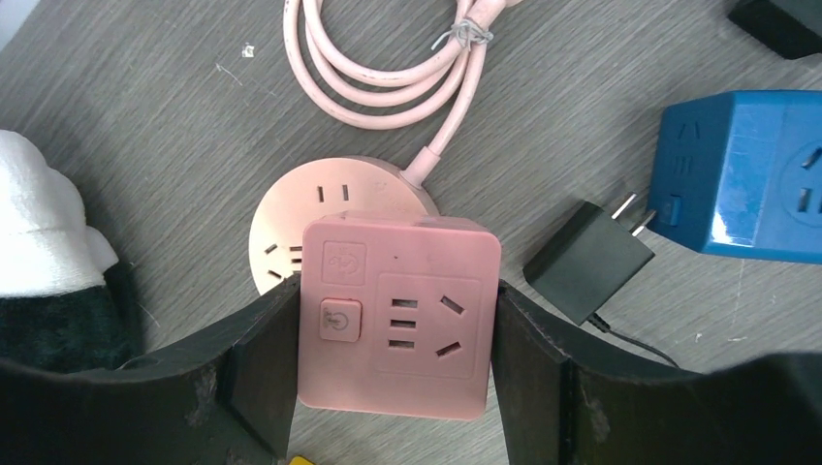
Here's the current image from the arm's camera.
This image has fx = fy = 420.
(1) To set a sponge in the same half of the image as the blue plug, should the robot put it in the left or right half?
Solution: right
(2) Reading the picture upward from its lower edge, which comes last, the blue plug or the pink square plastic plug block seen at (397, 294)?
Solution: the blue plug
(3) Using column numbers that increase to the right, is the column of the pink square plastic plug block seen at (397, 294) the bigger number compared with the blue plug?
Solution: no
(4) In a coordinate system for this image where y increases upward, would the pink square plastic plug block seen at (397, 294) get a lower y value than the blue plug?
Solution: yes
